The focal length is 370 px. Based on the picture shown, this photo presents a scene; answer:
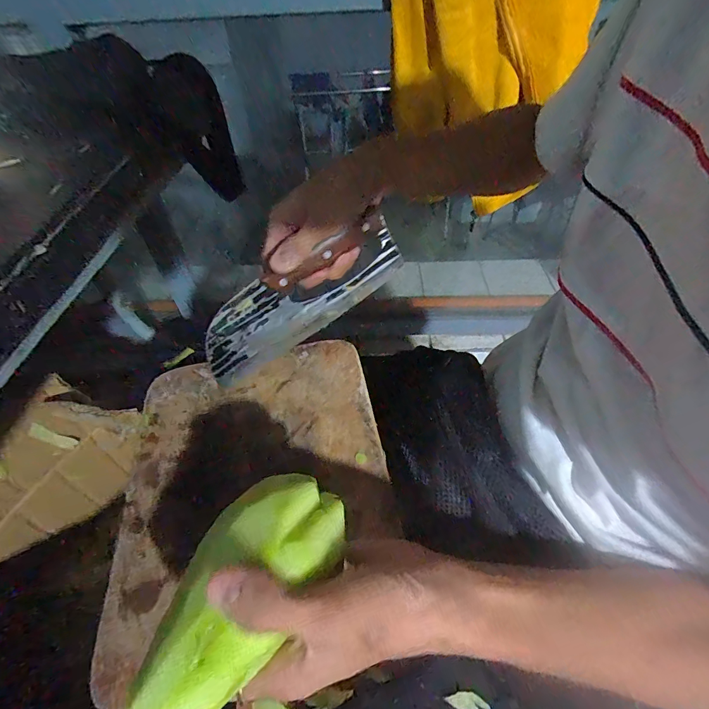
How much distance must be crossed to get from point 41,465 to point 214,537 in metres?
0.49

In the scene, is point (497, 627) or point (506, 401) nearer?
point (497, 627)

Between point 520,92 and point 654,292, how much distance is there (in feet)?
1.41

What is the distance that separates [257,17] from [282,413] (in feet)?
1.70

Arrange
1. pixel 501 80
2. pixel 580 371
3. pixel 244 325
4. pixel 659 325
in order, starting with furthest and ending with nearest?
pixel 501 80 > pixel 244 325 > pixel 580 371 > pixel 659 325

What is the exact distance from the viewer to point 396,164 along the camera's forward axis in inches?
24.34

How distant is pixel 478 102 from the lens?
0.54m

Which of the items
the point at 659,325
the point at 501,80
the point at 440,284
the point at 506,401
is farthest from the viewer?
the point at 440,284

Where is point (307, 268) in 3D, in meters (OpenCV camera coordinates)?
(-0.043, -0.079, 0.343)

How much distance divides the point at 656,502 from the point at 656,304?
0.12 m

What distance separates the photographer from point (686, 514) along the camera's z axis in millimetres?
222

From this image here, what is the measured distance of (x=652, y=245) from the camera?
226 mm

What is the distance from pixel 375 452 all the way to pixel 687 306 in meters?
0.24

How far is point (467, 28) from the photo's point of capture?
47.6 centimetres

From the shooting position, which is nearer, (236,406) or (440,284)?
(236,406)

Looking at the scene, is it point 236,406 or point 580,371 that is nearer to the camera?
point 580,371

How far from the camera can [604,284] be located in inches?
10.31

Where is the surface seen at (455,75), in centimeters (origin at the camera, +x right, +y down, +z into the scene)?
(13.8, -38.2, 51.1)

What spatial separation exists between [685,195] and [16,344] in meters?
0.43

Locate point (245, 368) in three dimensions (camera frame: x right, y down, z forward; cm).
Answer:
(-12.0, 1.6, 41.2)

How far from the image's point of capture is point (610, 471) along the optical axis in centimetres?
25.0

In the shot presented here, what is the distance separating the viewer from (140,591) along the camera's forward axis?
29.4cm

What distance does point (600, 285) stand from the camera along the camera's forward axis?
26.5cm
